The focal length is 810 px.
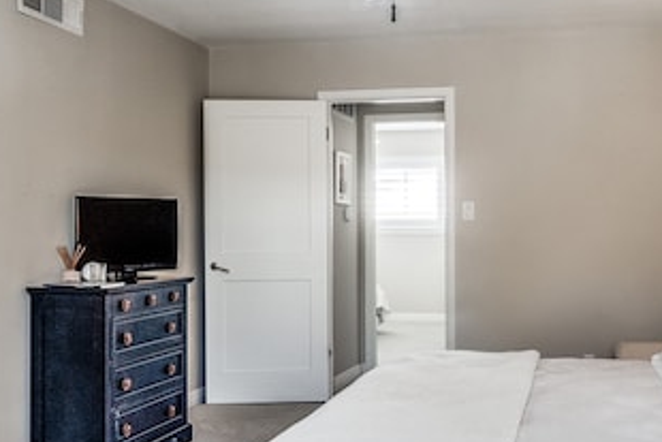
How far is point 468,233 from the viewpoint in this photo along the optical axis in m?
5.36

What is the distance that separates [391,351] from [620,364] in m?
5.21

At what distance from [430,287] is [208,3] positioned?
6.05m

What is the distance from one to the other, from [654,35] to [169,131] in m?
3.17

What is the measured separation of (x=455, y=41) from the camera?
537 cm

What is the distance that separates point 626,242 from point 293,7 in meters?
2.54

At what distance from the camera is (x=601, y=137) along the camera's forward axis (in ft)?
16.8

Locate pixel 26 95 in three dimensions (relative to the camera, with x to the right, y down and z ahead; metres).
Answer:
(-1.44, -0.60, 4.06)

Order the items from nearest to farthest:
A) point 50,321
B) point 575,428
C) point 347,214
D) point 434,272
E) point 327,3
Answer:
point 575,428 < point 50,321 < point 327,3 < point 347,214 < point 434,272

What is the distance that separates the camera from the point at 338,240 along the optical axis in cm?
589

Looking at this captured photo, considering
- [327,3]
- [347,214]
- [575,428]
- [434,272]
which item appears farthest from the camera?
[434,272]

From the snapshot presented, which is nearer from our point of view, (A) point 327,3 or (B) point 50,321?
(B) point 50,321

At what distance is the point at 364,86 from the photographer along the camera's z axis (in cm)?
556

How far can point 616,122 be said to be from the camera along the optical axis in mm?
5099

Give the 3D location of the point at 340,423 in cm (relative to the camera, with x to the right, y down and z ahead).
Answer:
(3, 57, 227)

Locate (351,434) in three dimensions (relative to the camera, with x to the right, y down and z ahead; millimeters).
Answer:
(57, 570, 2148)

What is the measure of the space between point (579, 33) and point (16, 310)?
12.1 ft

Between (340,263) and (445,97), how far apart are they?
145cm

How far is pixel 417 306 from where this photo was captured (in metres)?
10.2

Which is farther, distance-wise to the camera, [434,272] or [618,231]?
[434,272]

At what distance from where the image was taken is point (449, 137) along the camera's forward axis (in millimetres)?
5379

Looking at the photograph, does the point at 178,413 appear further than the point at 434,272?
No

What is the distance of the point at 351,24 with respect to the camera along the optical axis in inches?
203
